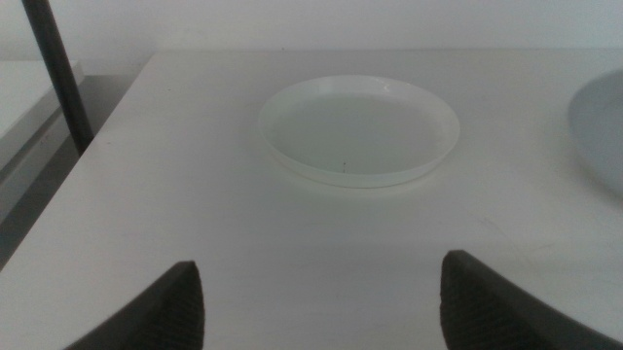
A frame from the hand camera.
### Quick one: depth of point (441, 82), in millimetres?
517 mm

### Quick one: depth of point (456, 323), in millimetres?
108 mm

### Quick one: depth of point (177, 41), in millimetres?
595 mm

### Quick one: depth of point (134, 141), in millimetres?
413 mm

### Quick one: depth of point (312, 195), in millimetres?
347 mm

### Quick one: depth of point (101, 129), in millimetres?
433 mm

